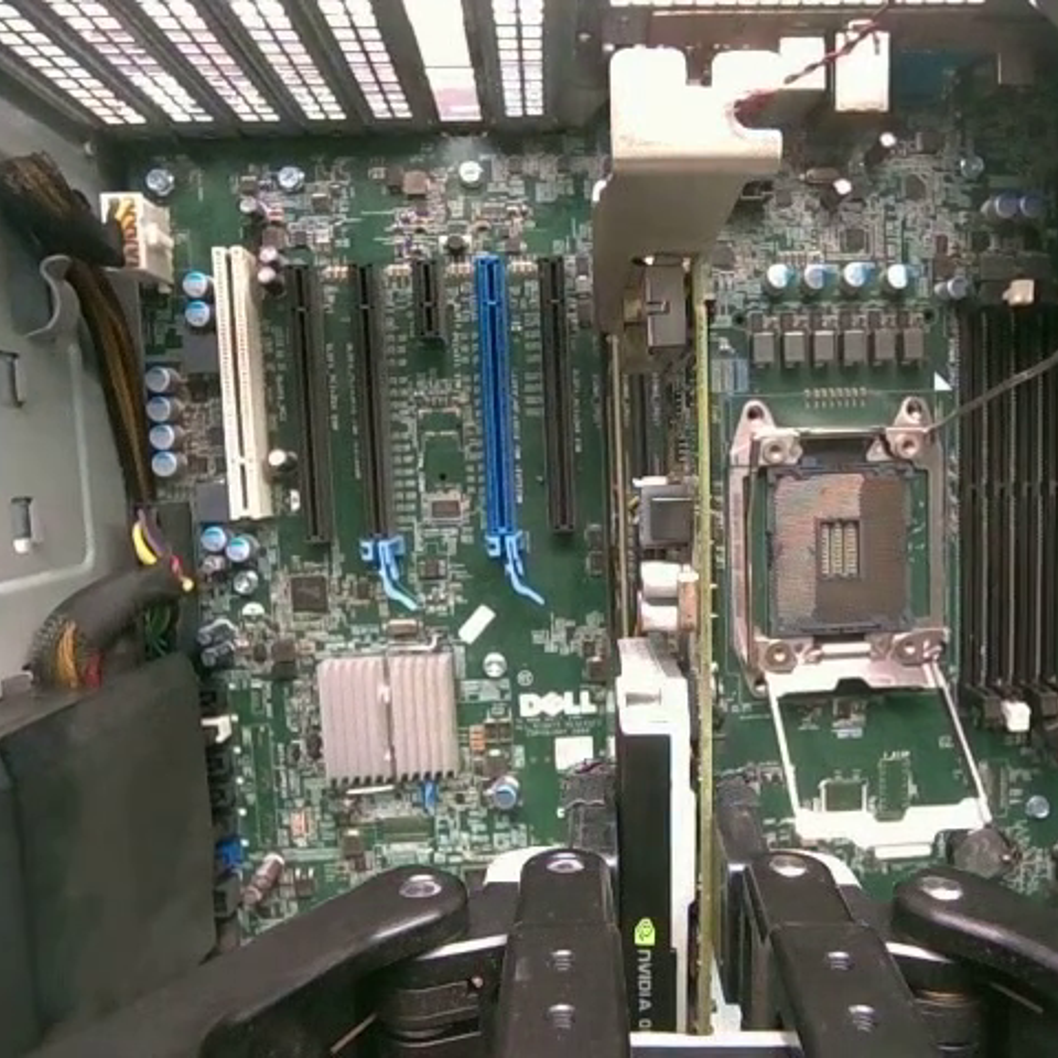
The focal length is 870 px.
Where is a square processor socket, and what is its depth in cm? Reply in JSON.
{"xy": [838, 519], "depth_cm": 30.2}
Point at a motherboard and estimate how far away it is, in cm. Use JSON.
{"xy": [397, 419], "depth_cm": 29.2}
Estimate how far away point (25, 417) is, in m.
0.234
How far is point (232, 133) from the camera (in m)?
0.278
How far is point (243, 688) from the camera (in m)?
0.296
